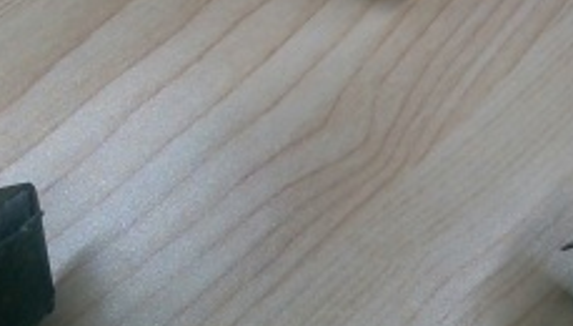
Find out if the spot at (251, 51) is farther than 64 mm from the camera yes
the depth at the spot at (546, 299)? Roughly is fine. About 10 cm from the camera.
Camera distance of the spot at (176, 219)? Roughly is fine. Looks like 11 cm.
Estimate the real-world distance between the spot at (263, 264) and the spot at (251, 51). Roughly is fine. I'd say 5 cm.
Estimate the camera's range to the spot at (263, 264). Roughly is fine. Depth: 10 cm.
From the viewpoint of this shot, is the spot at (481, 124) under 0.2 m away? yes
